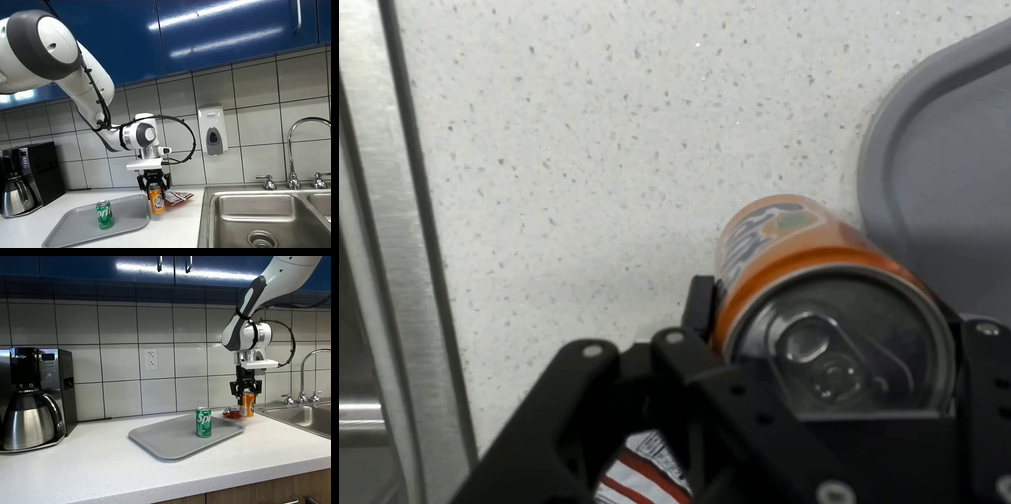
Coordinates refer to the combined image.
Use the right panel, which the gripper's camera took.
extra camera distance the can @ x=796, y=235 compared to point x=738, y=394 = 1.7 inches
distance camera to point x=900, y=294 = 4.7 inches
point x=407, y=336 depth estimate = 11.2 inches
distant one of point x=781, y=99, point x=702, y=457 = point x=781, y=99
sensor-to-point x=759, y=118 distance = 9.5 inches
depth at point x=353, y=274 = 10.9 inches
distance the can @ x=796, y=235 to point x=407, y=336 = 9.2 inches
